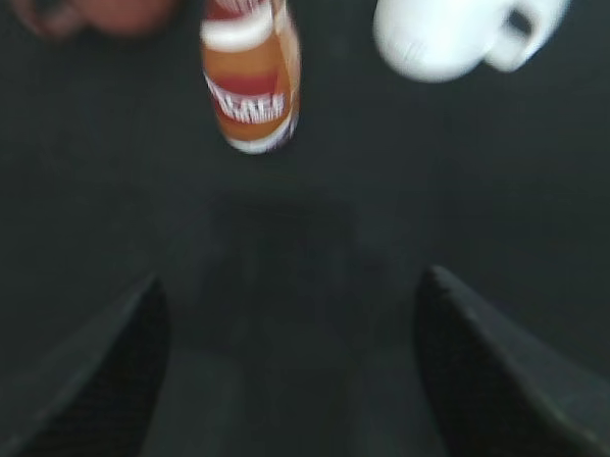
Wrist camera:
<question>Pixel (x=404, y=294) — depth (cm)? Return JSON.</question>
<answer>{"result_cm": 28.1}</answer>
<question>Could you tell me how far apart pixel (x=339, y=117) and pixel (x=144, y=64) really are (cm)? Return JSON.</question>
<answer>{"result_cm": 13.7}</answer>
<question>Which is closest to the camera between pixel (x=144, y=64) and pixel (x=61, y=307)? Return JSON.</question>
<answer>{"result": "pixel (x=61, y=307)"}</answer>
<question>please estimate depth for pixel (x=58, y=241)
Answer in cm. Return JSON.</question>
<answer>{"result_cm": 29.3}</answer>
